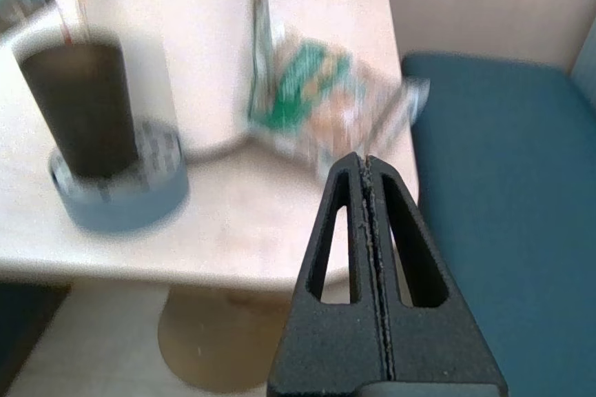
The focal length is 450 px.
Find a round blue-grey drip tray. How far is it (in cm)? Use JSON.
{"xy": [118, 204], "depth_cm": 39.3}
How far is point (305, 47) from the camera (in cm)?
53.1
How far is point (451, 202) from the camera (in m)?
0.90
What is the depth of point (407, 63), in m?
1.35
